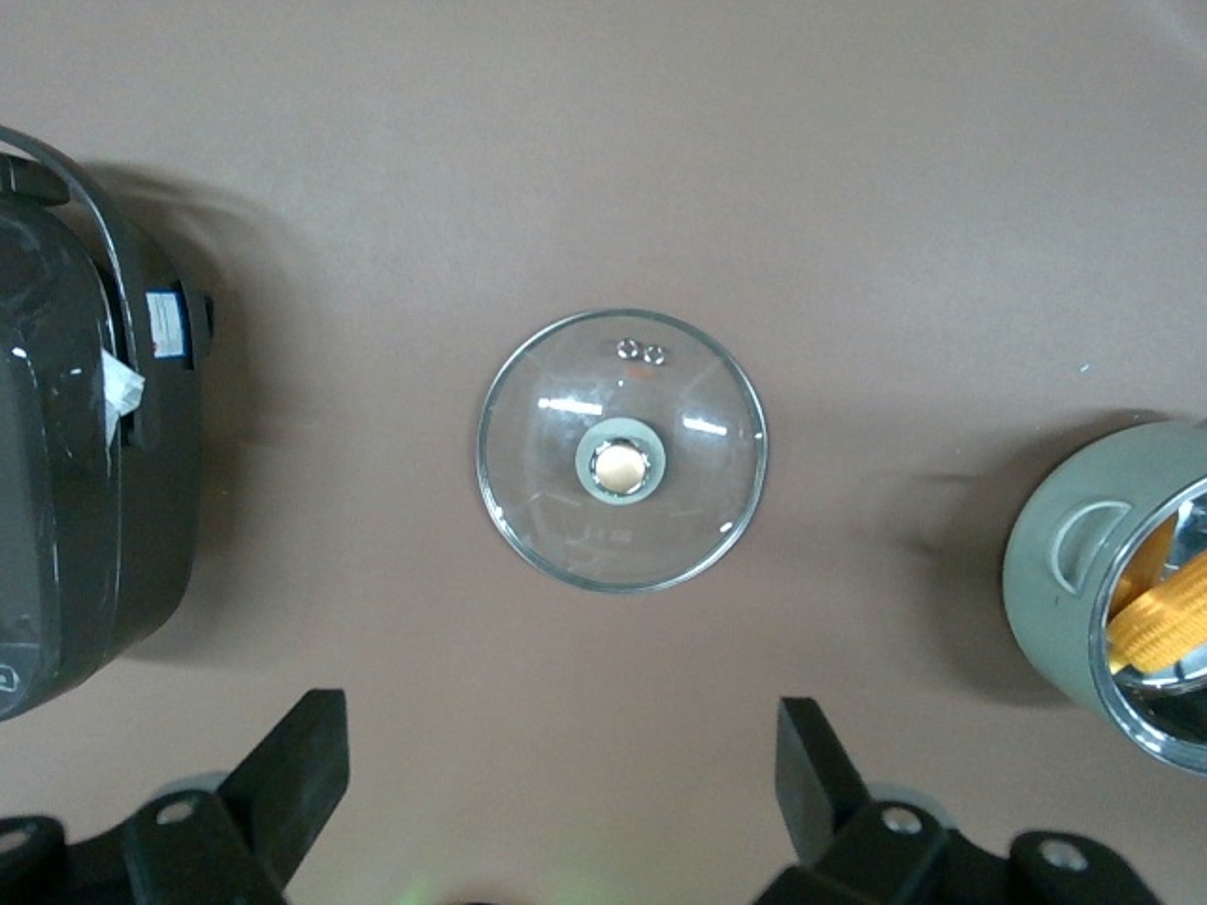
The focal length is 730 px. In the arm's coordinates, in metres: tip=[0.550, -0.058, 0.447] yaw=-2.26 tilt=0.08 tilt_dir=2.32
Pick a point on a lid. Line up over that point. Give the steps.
Lid: at (623, 432)
Going straight down, the gripper lands at: (601, 458)
Error right in the image ~ 0.017 m
Error up in the image ~ 0.018 m
Image right, in the arm's axes = (cos(yaw), sin(yaw)) = (cos(-2.26), sin(-2.26)) = (-0.636, -0.772)
Image up, in the arm's axes = (-sin(yaw), cos(yaw)) = (0.772, -0.636)
Move = error right * image right + error up * image up = 0.017 * (-0.636, -0.772) + 0.018 * (0.772, -0.636) = (0.003, -0.025) m
New position = tip + move = (0.550, -0.058) + (0.003, -0.025) = (0.553, -0.083) m
Distance to move = sqrt(0.003**2 + (-0.025)**2) = 0.025 m
Lined up to begin with (within 0.02 m)? 0.025 >= 0.02, so no
